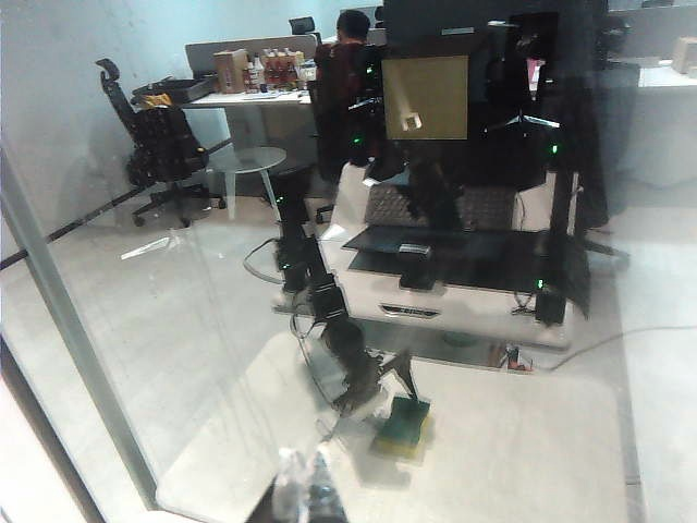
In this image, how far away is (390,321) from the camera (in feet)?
3.806

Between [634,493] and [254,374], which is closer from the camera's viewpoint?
[634,493]

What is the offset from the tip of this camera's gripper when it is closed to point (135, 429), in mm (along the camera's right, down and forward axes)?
(-354, 245, 730)

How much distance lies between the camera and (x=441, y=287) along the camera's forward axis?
1240mm

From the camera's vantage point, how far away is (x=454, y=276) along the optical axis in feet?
4.115

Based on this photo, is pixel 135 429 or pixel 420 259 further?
pixel 420 259

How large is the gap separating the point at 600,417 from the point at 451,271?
1.588 feet

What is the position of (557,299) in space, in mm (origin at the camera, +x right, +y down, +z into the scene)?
(443, 86, 1087)

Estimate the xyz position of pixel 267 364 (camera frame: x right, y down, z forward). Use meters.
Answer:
(-0.194, 0.232, 1.100)

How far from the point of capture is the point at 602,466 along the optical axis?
798 mm

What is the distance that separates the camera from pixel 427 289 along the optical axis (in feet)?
4.065

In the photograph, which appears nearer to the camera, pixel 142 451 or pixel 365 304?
pixel 142 451

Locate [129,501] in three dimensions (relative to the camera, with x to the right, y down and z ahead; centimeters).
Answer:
(-37.3, 40.0, 82.3)

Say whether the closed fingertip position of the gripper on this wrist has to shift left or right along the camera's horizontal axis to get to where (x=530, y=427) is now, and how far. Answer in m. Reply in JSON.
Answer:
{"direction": "right", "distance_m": 0.320}

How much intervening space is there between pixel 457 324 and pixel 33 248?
2.670ft

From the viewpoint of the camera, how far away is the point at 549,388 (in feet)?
3.141

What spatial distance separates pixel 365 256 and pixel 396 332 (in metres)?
0.304

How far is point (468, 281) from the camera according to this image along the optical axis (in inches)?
49.11

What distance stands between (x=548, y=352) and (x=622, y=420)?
20.2 cm

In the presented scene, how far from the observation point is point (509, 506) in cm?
75.0

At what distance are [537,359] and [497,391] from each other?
13.5 centimetres

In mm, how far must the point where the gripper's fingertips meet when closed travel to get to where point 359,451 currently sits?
824

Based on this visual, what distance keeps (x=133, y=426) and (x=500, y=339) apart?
730mm

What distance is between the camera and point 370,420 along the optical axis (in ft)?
3.040
